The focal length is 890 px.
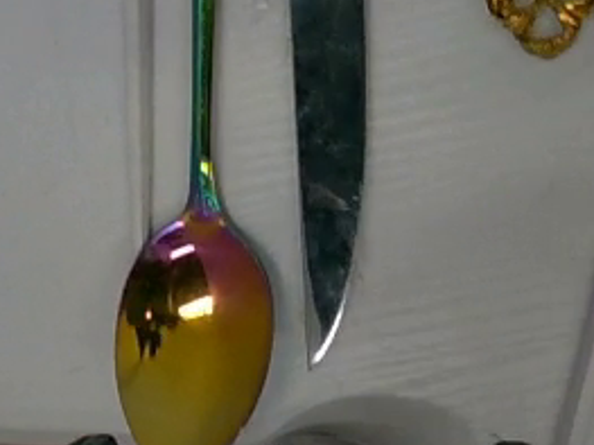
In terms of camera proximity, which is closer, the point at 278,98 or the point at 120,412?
the point at 278,98

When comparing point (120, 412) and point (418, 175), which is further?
point (120, 412)

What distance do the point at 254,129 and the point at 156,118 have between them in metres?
0.025

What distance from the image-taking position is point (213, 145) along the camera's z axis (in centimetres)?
23.0

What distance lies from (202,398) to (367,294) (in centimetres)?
5.1

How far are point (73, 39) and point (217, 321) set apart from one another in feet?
0.255

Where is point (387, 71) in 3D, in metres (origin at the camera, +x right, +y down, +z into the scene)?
(0.022, -0.035, 0.216)

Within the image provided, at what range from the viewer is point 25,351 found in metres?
0.259

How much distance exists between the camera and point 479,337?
23.3 centimetres

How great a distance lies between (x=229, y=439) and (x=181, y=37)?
3.97 inches

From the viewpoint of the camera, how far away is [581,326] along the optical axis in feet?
0.744

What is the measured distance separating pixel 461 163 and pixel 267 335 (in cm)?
6.6

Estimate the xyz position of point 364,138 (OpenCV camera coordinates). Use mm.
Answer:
(17, -20, 222)

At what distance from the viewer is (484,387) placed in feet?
0.777

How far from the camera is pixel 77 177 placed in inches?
9.41

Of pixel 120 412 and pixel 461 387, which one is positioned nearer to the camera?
pixel 461 387

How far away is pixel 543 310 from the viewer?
22.7 centimetres

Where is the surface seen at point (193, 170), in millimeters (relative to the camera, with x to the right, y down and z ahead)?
(-26, -13, 231)

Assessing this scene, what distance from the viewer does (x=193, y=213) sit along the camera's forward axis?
9.19 inches

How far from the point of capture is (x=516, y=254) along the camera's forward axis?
0.224 m

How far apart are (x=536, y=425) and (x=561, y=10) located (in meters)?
0.109
